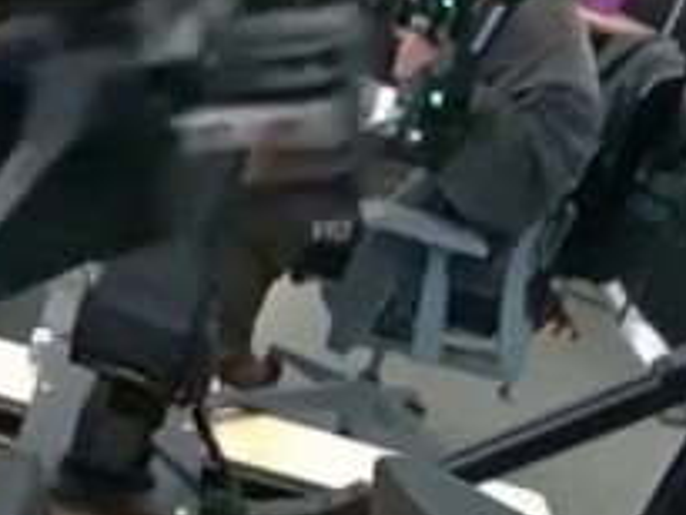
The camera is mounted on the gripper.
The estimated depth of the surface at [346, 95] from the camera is 0.30m.
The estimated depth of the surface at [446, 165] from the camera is 1.91m.
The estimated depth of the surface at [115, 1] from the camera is 0.32m.
